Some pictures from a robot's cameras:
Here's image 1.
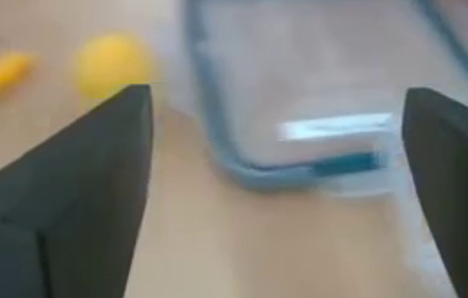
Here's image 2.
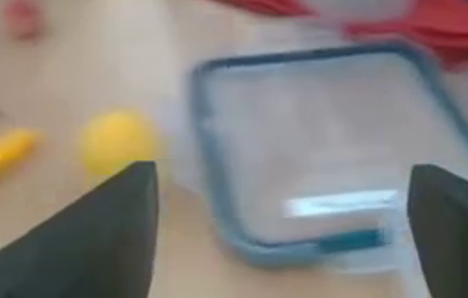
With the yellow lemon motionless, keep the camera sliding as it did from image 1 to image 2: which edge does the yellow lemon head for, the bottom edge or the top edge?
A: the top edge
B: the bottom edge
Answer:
B
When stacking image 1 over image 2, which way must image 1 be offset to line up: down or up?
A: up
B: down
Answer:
B
